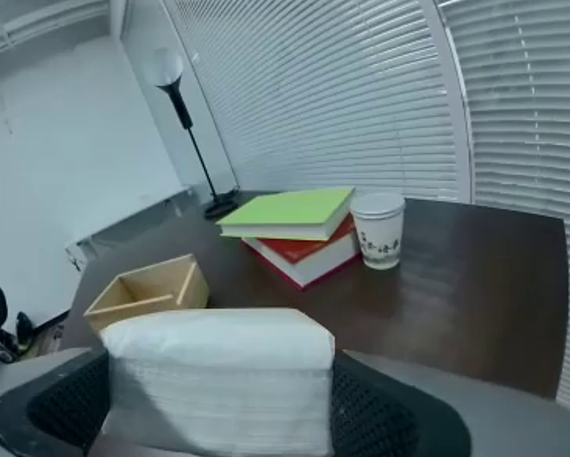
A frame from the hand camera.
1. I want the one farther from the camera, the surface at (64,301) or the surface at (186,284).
I think the surface at (64,301).
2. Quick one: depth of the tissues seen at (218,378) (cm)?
About 6.6 cm from the camera.
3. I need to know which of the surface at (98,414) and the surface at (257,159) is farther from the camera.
It would be the surface at (257,159).
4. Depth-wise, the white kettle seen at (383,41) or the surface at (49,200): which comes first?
I can't find the white kettle in this picture.
